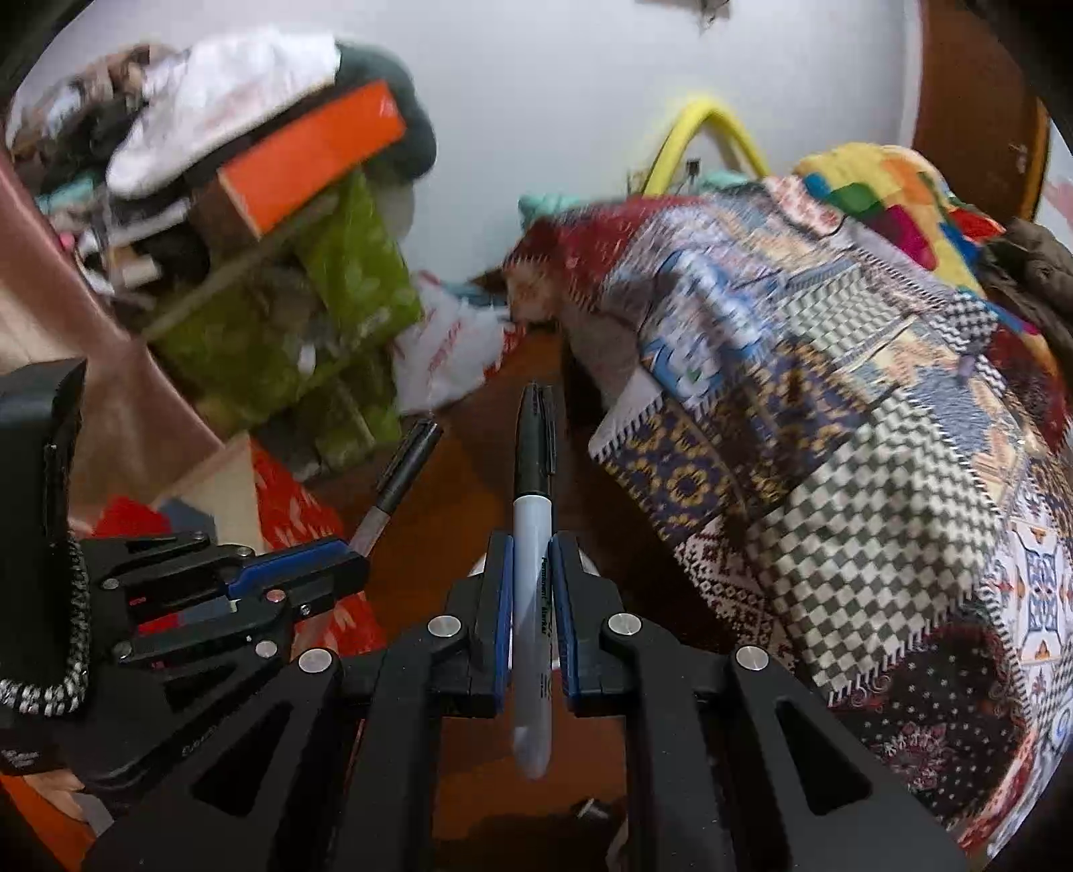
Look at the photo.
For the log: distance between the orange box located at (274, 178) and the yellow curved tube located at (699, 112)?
48.9 inches
